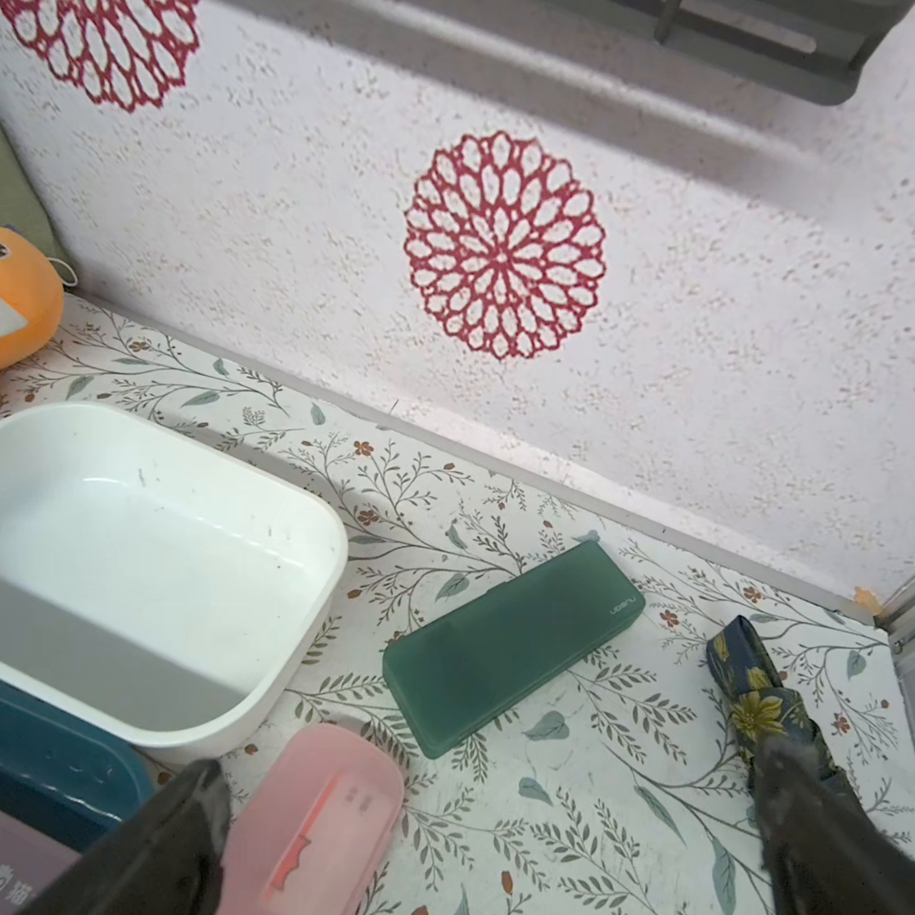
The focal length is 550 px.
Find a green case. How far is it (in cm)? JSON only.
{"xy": [475, 660], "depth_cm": 37.2}
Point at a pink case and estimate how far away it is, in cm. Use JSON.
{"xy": [311, 833], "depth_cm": 29.3}
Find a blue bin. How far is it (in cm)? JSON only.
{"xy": [54, 772], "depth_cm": 28.5}
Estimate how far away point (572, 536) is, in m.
0.490
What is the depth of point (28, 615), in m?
0.343
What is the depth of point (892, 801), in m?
0.389
